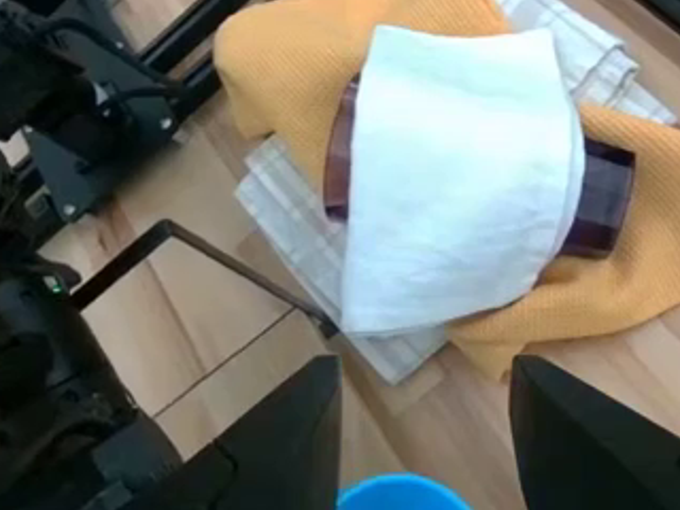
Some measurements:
Give the lateral move that would center the gripper on the purple tumbler at pixel (608,194). Give it in metres. Answer: Compared with the fingertips, the purple tumbler at pixel (608,194) sits off to the side by 0.113 m right.
Give the lateral move that would center the gripper on the white cloth at pixel (462,164). Give it in metres. Answer: Compared with the fingertips, the white cloth at pixel (462,164) sits off to the side by 0.036 m right.
how far forward must the claw go to be level with the white cloth at pixel (462,164)
Give it in metres. Answer: In the pointing direction, the distance still to close between the jaws and the white cloth at pixel (462,164) is 0.253 m.
Approach-axis distance from fingertips to the purple tumbler at pixel (608,194), please. Give it in metres. Answer: Along where the gripper points, the separation between its tips and the purple tumbler at pixel (608,194) is 0.253 m.
